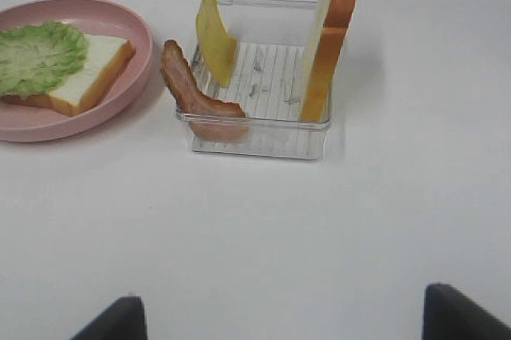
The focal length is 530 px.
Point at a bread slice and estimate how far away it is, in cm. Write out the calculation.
Pixel: (80, 94)
Edges: (41, 106), (128, 41)
Span in the image = sqrt((128 - 41)^2 + (106 - 41)^2) = 109 px
Physical span: about 11.0 cm
Distance from the camera = focal length * physical span / span in the image = 530 * 11.0 / 109 = 53.5 cm
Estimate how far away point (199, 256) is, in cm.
40.7
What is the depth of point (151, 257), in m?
0.407
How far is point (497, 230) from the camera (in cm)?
42.4
